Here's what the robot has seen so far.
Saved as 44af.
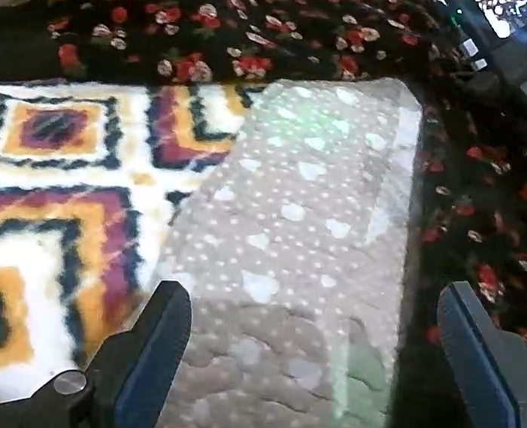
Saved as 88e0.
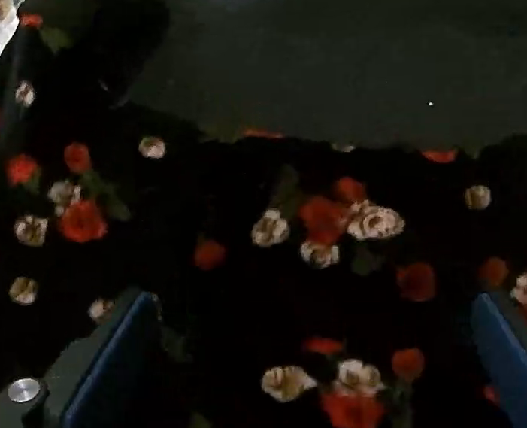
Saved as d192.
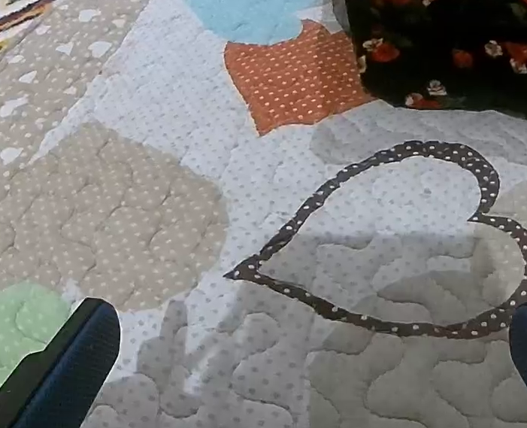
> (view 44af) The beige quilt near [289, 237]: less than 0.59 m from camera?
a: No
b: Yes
b
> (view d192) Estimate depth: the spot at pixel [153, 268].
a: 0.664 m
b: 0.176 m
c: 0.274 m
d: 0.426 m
b
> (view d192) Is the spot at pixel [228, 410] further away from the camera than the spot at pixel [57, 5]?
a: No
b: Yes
a
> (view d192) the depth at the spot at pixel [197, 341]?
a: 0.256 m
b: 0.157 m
b
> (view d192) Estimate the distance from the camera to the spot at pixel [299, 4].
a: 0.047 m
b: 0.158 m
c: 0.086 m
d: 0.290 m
d
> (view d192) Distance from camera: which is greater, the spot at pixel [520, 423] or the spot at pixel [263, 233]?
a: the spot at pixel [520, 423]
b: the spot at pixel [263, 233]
b
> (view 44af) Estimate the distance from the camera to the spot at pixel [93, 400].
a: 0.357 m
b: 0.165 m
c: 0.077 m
c
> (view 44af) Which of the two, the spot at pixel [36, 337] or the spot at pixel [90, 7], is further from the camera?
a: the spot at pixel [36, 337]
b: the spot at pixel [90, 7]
b
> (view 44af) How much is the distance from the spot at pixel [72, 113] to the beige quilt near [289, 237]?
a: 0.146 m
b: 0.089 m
a
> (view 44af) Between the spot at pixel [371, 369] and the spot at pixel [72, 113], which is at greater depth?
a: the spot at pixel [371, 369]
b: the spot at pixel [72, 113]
b
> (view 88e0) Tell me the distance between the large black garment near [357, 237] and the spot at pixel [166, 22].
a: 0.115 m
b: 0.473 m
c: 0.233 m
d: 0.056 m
a
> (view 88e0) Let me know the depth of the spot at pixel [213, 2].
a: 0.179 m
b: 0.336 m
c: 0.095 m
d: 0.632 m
a
